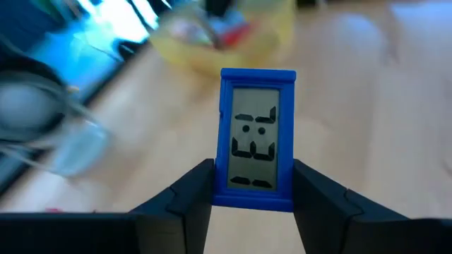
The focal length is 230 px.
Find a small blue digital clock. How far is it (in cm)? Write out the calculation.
Location: (258, 134)
Endpoints: (252, 208), (258, 70)
Apparent size = sqrt((258 - 252)^2 + (208 - 70)^2) = 138 px
Actual size ≈ 6.1 cm
Distance from the camera = focal length * actual size / apparent size = 230 * 6.1 / 138 = 10.2 cm
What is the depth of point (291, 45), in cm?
41.2
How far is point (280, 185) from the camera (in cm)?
9.6
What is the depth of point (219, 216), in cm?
25.5
